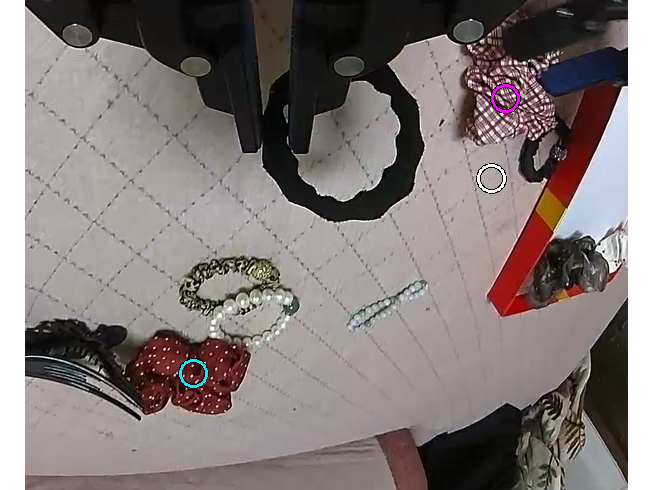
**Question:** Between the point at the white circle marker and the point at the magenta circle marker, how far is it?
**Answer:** roughly 88 millimeters

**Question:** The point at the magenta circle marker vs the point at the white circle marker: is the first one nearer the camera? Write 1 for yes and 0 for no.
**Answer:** 1

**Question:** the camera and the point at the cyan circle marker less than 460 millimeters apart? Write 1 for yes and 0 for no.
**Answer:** 1

